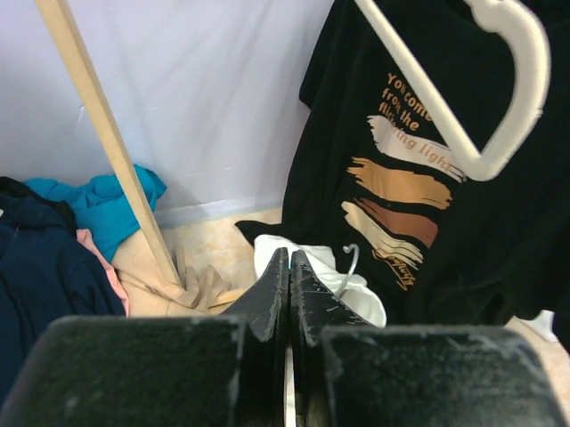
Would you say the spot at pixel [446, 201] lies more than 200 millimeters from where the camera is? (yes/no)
Yes.

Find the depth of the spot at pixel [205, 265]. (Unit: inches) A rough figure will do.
25 inches.

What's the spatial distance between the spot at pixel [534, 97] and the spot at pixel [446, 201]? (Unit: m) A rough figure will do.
0.27 meters.

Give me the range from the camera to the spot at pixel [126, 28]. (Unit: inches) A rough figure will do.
17 inches.

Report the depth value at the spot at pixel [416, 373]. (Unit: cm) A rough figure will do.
3 centimeters.

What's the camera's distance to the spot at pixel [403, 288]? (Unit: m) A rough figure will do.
0.50 meters.

